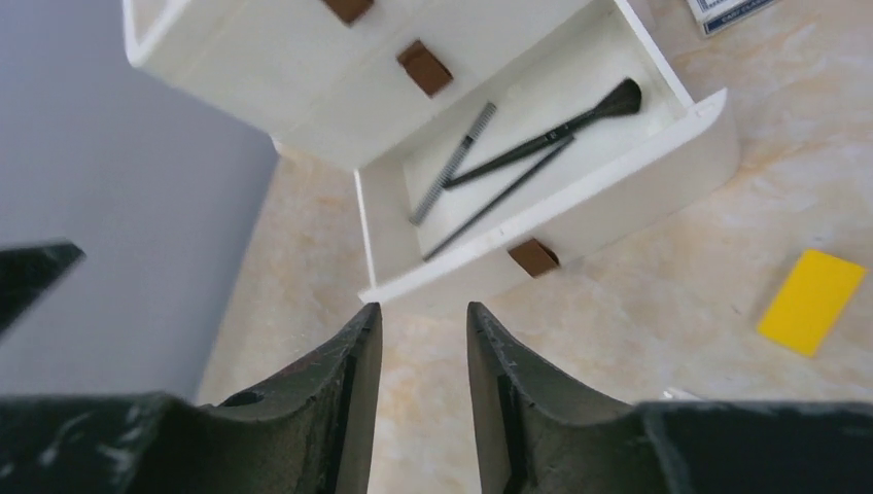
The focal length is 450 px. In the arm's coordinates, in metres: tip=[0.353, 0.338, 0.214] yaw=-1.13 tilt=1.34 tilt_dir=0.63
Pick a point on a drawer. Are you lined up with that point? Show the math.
Drawer: pixel (643, 162)
Spot straight below the gripper: (610, 374)
Gap right in the picture ≈ 0.058 m
Gap up in the picture ≈ 0.098 m
Picture right, in the arm's axes = (cos(yaw), sin(yaw)) = (cos(-1.13), sin(-1.13)) = (0.427, -0.904)
Picture up, in the arm's axes = (-sin(yaw), cos(yaw)) = (0.904, 0.427)
Move = gap right · picture right + gap up · picture up = 0.058 · (0.427, -0.904) + 0.098 · (0.904, 0.427) = (0.113, -0.011) m
Target = tip + move = (0.353, 0.338) + (0.113, -0.011) = (0.466, 0.327) m
Length of the move = √(0.113² + (-0.011)²) = 0.114 m
Lined up (within 0.02 m)? 0.114 ≥ 0.02, so no
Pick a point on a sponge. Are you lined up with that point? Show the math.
Sponge: pixel (823, 282)
Spot straight below the gripper: (610, 374)
Gap right in the picture ≈ 0.118 m
Gap up in the picture ≈ 0.032 m
Picture right, in the arm's axes = (cos(yaw), sin(yaw)) = (cos(-1.13), sin(-1.13)) = (0.427, -0.904)
Picture up, in the arm's axes = (-sin(yaw), cos(yaw)) = (0.904, 0.427)
Move = gap right · picture right + gap up · picture up = 0.118 · (0.427, -0.904) + 0.032 · (0.904, 0.427) = (0.079, -0.093) m
Target = tip + move = (0.353, 0.338) + (0.079, -0.093) = (0.432, 0.245) m
Length of the move = √(0.079² + (-0.093)²) = 0.122 m
Lined up (within 0.02 m)? 0.122 ≥ 0.02, so no
